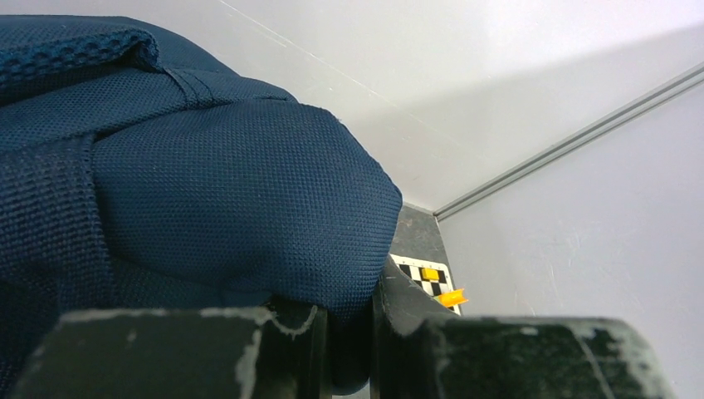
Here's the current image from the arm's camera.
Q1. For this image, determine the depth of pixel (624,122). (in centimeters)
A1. 82.6 cm, roughly.

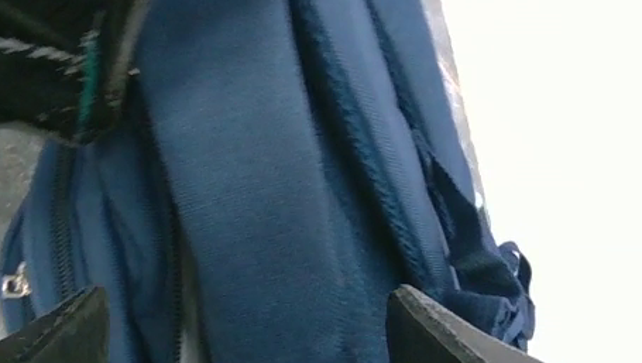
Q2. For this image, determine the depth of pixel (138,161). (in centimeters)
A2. 15.3 cm, roughly.

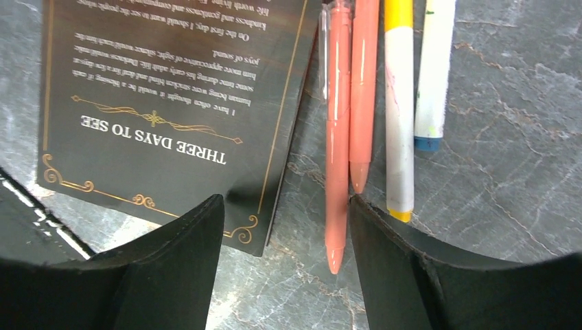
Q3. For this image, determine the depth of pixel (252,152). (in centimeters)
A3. 15.0 cm, roughly.

